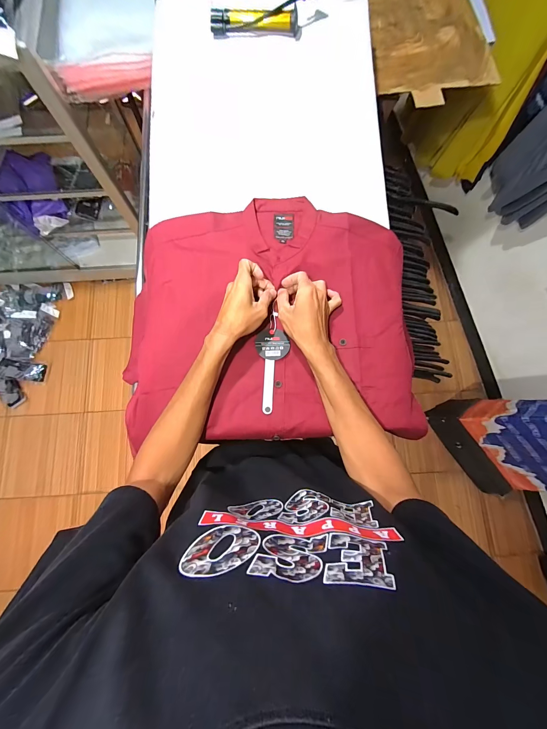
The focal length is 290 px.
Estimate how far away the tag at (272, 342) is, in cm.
49.5
